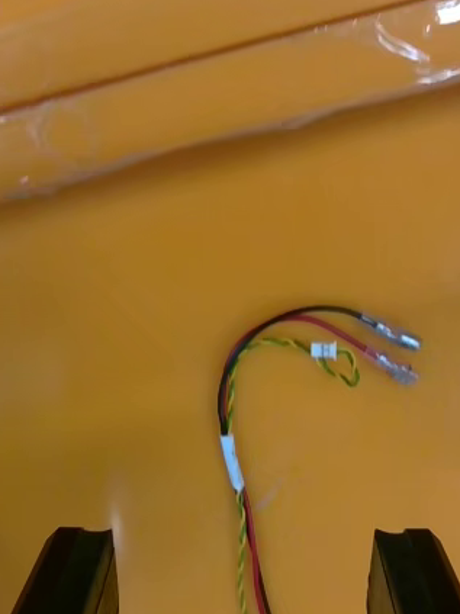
Q: Compute the depth of pixel <221, 129> in camera coordinates.
A: ~11.1 cm
Q: What's the as-the-crow-flies distance from pixel <401, 434> to pixel <171, 559>?
A: ~10.4 cm
Q: From pixel <370, 19>, how far is pixel <405, 437>?
A: ~15.6 cm
Q: Does pixel <202, 193> appear deeper in the image than pixel <370, 19>? Return a boolean.
A: true
Q: Is pixel <405, 437> in excess of 10 cm from the lens? Return a boolean.
A: true
Q: How far does pixel <401, 434> lie from the point of view of this shot?
A: ~21.4 cm
